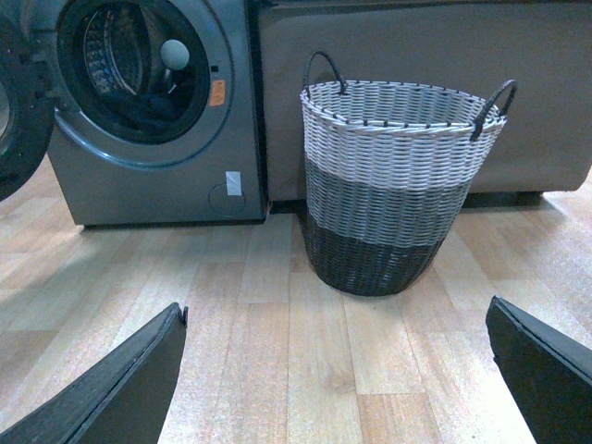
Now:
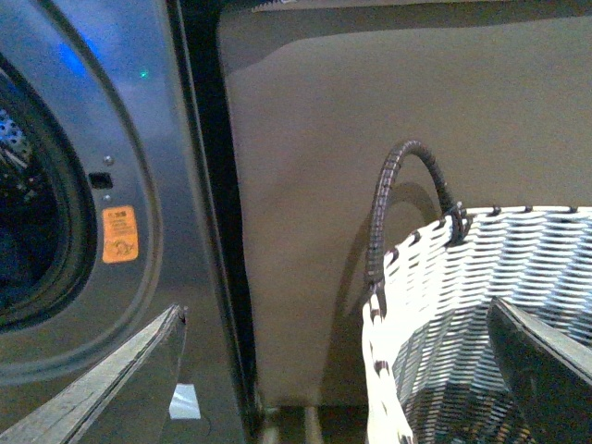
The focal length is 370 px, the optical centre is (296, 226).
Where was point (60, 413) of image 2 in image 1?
on the gripper
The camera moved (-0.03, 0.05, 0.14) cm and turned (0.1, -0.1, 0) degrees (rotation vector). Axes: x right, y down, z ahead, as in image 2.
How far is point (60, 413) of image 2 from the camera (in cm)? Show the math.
Same point in image 1: it moves with the camera, so can't triangulate
Estimated depth ~ 6.2 cm
